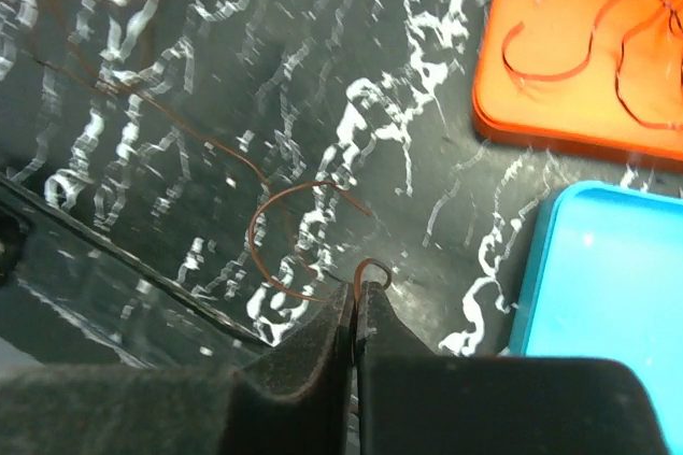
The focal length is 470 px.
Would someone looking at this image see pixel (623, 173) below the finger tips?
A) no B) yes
A
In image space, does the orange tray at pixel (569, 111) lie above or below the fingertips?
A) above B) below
A
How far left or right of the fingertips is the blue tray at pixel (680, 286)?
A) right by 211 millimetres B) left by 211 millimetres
A
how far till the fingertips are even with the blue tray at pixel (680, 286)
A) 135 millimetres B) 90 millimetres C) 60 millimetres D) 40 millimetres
B
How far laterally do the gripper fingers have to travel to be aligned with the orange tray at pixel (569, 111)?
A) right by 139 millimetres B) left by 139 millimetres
A
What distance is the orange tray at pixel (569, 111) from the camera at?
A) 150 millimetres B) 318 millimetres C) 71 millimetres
B
